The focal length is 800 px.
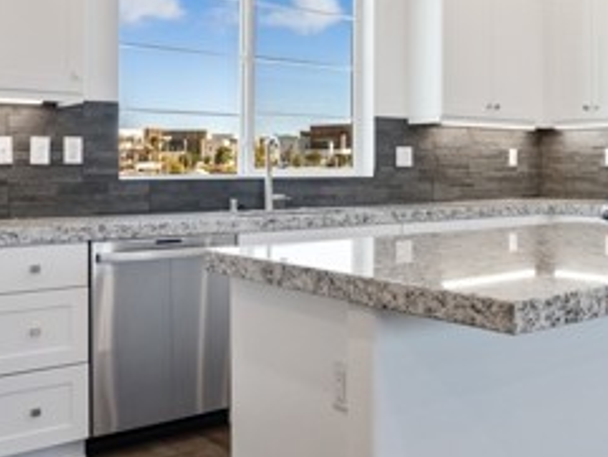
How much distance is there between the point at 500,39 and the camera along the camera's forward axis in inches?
191

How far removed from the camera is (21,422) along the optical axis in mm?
3248

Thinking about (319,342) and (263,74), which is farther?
(263,74)

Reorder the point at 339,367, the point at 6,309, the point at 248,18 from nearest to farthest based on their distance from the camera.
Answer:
the point at 339,367
the point at 6,309
the point at 248,18

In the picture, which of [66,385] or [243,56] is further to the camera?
[243,56]

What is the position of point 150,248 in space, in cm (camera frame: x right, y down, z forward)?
(-59, 7, 346)

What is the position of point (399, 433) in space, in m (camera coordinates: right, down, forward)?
(0.21, 0.42, 1.68)

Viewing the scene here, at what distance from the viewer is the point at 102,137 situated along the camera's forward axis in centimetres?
391

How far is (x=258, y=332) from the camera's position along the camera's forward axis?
2094mm

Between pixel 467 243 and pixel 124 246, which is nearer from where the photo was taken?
pixel 467 243

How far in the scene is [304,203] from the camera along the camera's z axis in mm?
4516

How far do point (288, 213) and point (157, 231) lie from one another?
0.63 metres

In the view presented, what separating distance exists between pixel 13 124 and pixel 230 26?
47.3 inches

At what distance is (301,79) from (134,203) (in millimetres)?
1186

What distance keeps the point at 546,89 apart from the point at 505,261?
12.2 feet

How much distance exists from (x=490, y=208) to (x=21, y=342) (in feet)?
8.12

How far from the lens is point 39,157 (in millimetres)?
3746

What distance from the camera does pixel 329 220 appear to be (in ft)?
12.9

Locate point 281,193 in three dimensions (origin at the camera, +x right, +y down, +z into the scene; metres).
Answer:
(-0.10, -0.20, 4.44)

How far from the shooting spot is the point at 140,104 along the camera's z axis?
407cm

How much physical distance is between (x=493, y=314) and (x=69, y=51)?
273 centimetres

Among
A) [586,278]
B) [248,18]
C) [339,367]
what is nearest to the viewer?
[586,278]

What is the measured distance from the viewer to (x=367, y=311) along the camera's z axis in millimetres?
1612
